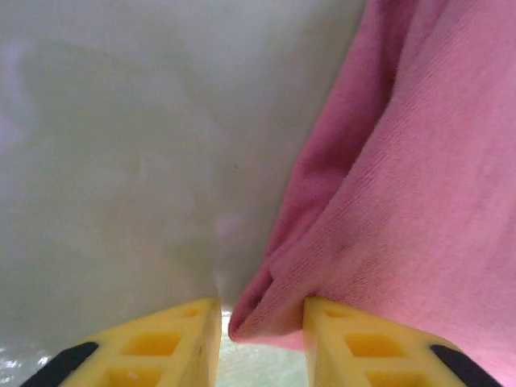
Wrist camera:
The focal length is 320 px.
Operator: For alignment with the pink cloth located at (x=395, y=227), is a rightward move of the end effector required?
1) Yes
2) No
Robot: 1) Yes
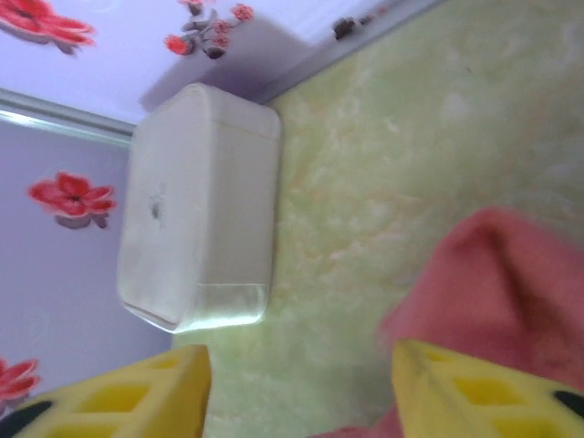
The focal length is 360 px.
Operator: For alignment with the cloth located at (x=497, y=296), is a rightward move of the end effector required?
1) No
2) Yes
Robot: 2) Yes
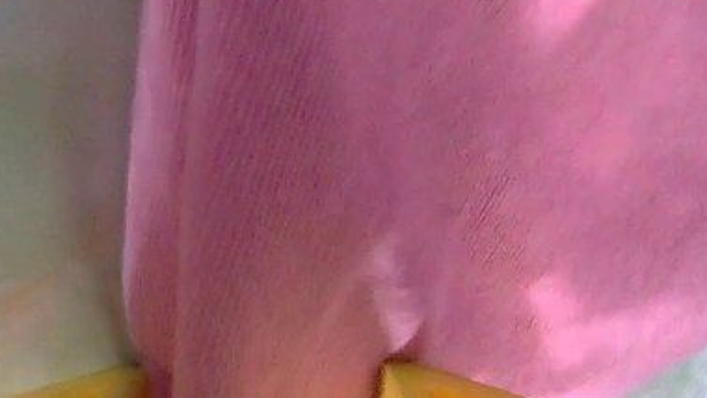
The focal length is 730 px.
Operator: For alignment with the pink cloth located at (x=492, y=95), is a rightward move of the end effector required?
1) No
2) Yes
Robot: 2) Yes
